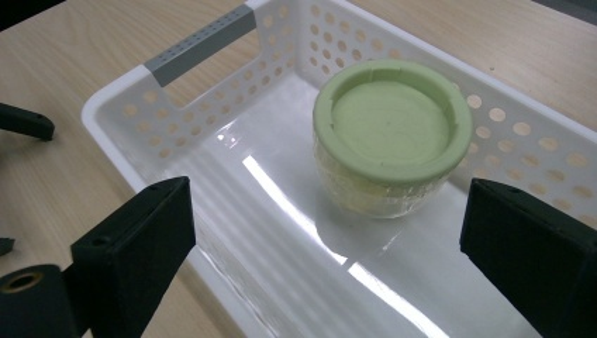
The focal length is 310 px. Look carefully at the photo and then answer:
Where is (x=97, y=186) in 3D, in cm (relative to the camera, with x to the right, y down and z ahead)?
(-15.2, 1.4, 23.1)

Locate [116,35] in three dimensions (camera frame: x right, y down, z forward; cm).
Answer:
(-18.9, -13.9, 31.6)

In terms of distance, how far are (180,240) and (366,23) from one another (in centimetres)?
17.5

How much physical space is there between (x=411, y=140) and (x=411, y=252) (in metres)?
0.079

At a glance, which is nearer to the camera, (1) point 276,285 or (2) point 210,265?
(2) point 210,265

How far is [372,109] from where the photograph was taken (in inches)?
6.59

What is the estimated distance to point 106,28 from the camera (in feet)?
1.058

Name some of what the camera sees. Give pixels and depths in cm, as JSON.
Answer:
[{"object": "white perforated basket", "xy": [197, 42], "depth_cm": 19.1}, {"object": "pale green lid", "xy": [393, 134], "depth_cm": 15.9}]

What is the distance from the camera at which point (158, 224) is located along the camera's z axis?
7.4cm

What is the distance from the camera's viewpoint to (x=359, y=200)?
16.1 centimetres

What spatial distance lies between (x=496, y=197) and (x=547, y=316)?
0.028 meters

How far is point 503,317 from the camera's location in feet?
0.569

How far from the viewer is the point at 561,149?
0.155 m

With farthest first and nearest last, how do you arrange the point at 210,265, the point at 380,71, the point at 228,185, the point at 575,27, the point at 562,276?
the point at 575,27, the point at 228,185, the point at 380,71, the point at 210,265, the point at 562,276

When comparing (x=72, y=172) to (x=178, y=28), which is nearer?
(x=72, y=172)

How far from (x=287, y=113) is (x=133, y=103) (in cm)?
11.4

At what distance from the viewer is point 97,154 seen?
24.6 cm

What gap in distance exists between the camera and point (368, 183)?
142 millimetres
